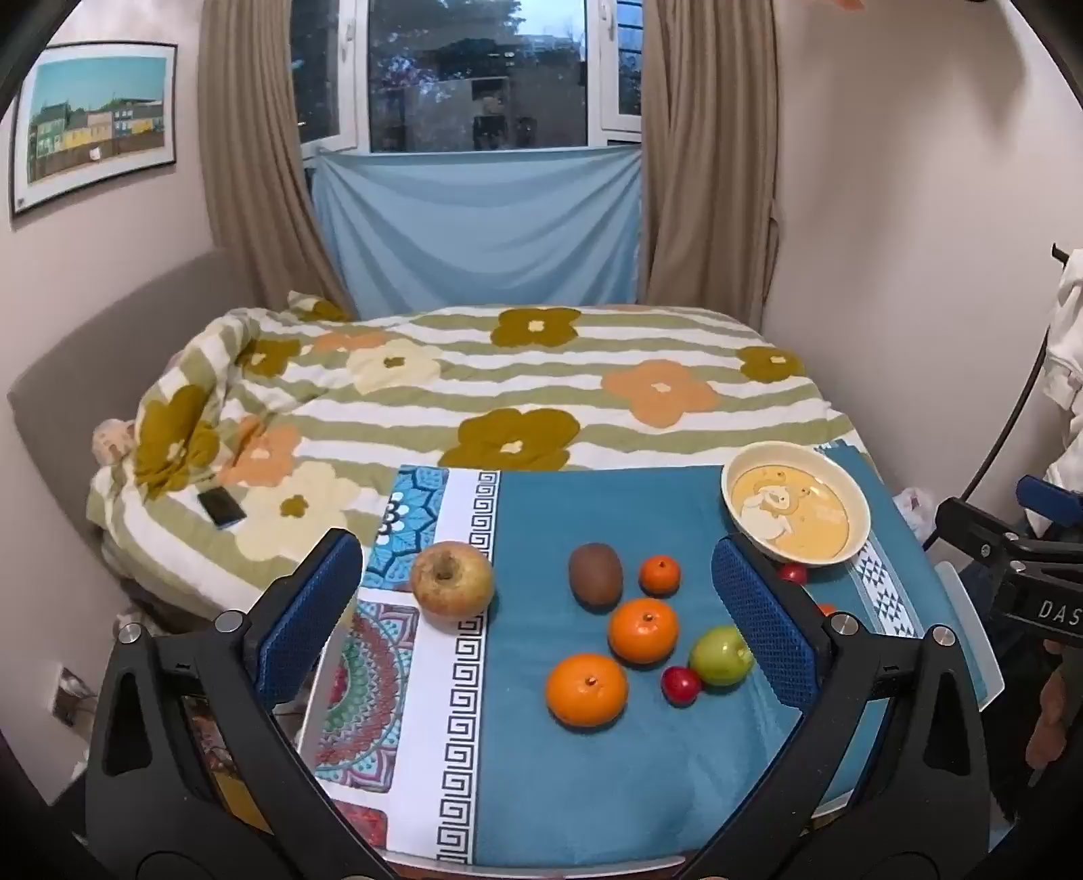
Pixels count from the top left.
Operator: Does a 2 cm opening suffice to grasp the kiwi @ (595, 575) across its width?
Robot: No.
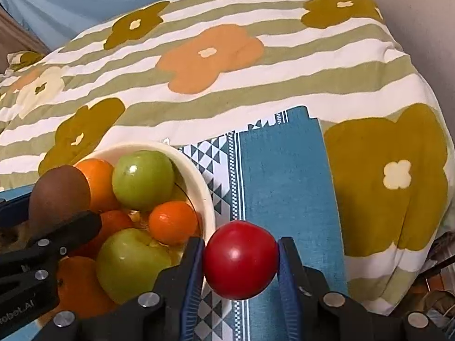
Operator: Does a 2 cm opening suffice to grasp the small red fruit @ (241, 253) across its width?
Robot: No.
